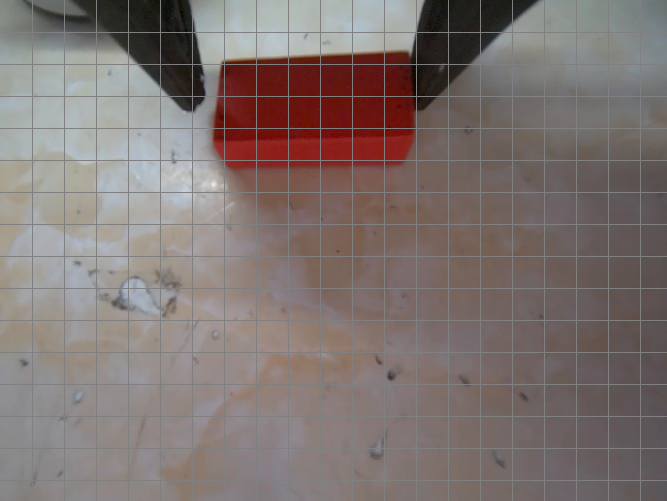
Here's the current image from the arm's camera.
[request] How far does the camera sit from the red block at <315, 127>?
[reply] 8.4 cm
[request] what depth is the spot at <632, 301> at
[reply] 8.9 cm
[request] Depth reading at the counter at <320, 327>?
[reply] 8.5 cm
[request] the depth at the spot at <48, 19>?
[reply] 11.3 cm
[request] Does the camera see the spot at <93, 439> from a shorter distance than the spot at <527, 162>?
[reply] Yep
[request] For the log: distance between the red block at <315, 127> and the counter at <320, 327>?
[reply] 5.6 cm
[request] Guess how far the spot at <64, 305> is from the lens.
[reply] 8.5 cm
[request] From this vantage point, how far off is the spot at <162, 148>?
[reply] 9.8 cm
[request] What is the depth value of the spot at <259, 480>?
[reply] 7.5 cm
